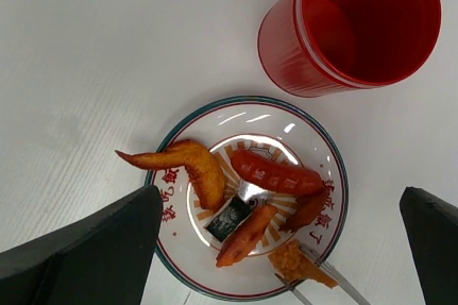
For a narrow frame that holds only half the photo, right or left, which half should go in so the tall red lunch box at (357, 12) is excluded?
Answer: left
Which side edge of the image, left or right, would the tall red lunch box at (357, 12) reach first if pushed sideways along the shortest route out?
Answer: right
